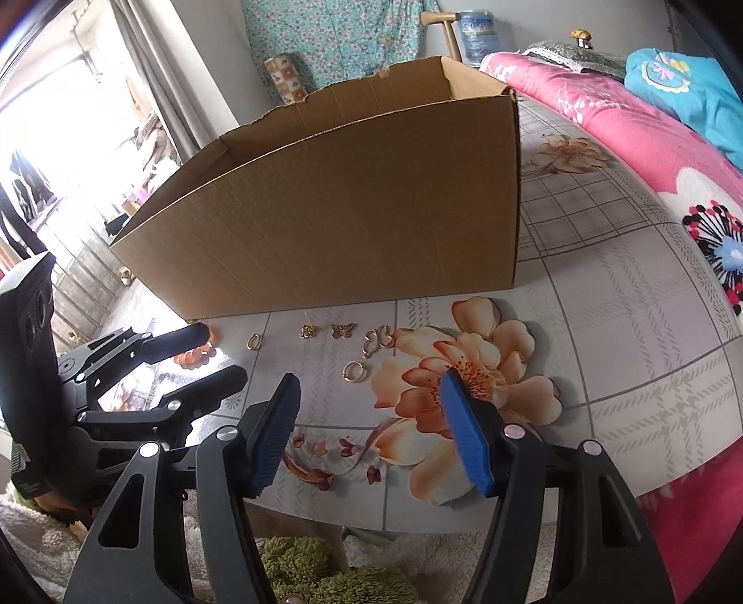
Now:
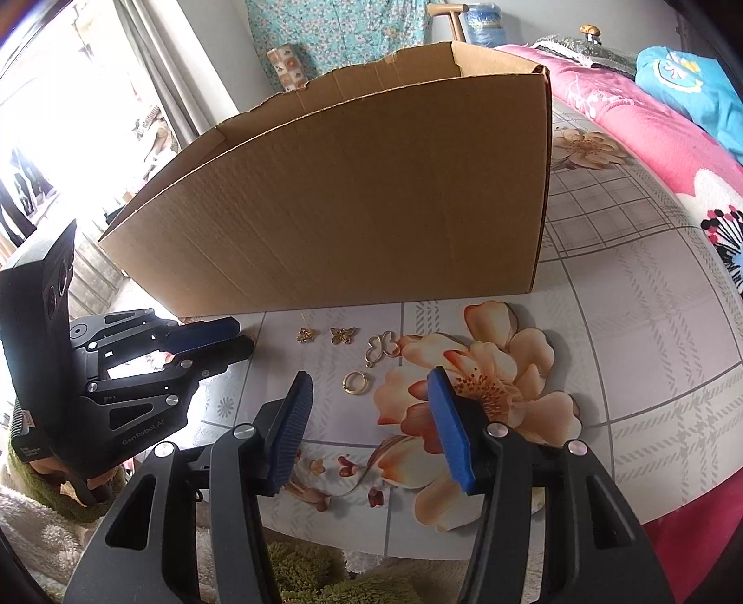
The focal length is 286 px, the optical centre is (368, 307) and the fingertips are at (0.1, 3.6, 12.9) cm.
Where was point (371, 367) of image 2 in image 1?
[368, 358]
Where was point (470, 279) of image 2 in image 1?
[456, 277]
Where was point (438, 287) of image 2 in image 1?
[428, 285]
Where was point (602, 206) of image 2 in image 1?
[583, 207]
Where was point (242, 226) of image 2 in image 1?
[248, 232]
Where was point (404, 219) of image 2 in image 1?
[392, 225]
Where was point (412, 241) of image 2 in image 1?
[400, 245]
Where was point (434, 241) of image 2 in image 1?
[419, 244]
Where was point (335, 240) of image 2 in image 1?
[333, 244]
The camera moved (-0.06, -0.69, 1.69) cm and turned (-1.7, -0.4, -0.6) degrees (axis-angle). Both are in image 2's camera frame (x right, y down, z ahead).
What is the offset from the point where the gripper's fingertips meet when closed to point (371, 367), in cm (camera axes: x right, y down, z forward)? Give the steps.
Match in image 1: (368, 358)
Lens distortion: small
Without the rotation = (368, 358) rotated by (1.7, 0.4, 0.6) degrees = (370, 349)
Disparity in y = 349 - 367 = -18 px
Pixels from centre = 349 - 307 = 42 px
Depth = (focal length · move down - pixels from centre · move ahead) / disparity = (286 · (-0.69) - 42 · 1.69) / (-18) = (-197.34 - 70.98) / (-18) = -268.32 / (-18) = 14.9 cm
Right of the camera = (x - centre x) · depth / focal length = (371 - 368) · 14.9 / 286 = 0.2 cm
Down from the camera = (y - centre y) · depth / focal length = (367 - 307) · 14.9 / 286 = 3.1 cm
Offset = (right, down, depth) - fingertips = (0.2, 3.1, 14.9) - (0.1, 3.6, 12.9) = (0.1, -0.5, 2.0) cm
Between the fingers? no
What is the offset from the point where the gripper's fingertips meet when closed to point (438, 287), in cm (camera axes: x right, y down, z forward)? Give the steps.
Match in image 1: (428, 285)
Lens distortion: small
Without the rotation = (428, 285) rotated by (1.7, 0.4, 0.6) degrees = (431, 277)
Disparity in y = 277 - 287 = -10 px
Pixels from centre = 277 - 307 = -30 px
Depth = (focal length · move down - pixels from centre · move ahead) / disparity = (286 · (-0.69) - (-30) · 1.69) / (-10) = (-197.34 - (-50.7)) / (-10) = -146.64 / (-10) = 14.7 cm
Right of the camera = (x - centre x) · depth / focal length = (438 - 368) · 14.7 / 286 = 3.6 cm
Down from the camera = (y - centre y) · depth / focal length = (287 - 307) · 14.7 / 286 = -1.0 cm
Offset = (right, down, depth) - fingertips = (3.6, -1.0, 14.7) - (0.1, 3.6, 12.9) = (3.5, -4.6, 1.8) cm
Between the fingers? no
